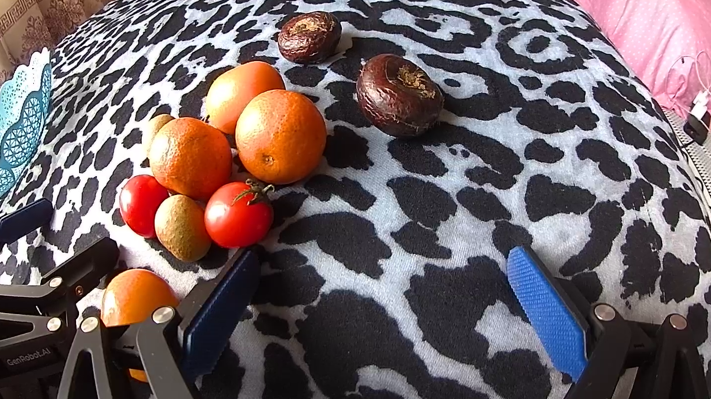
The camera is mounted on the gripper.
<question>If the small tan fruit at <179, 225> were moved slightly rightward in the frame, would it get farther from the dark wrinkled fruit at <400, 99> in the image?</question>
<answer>no</answer>
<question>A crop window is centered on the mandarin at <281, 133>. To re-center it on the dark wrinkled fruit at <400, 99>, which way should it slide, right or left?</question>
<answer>right</answer>
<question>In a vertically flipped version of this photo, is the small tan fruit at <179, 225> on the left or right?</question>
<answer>left</answer>
